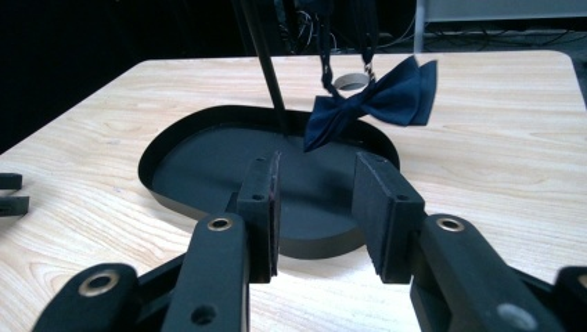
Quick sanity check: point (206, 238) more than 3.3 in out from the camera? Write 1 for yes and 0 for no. 0
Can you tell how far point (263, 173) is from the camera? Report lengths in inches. Around 3.5 in
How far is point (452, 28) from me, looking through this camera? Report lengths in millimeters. Around 1707 mm
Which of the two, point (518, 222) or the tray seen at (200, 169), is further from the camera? The tray seen at (200, 169)
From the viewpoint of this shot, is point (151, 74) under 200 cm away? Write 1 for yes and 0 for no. 1
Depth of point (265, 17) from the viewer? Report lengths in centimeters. Around 153.8 cm
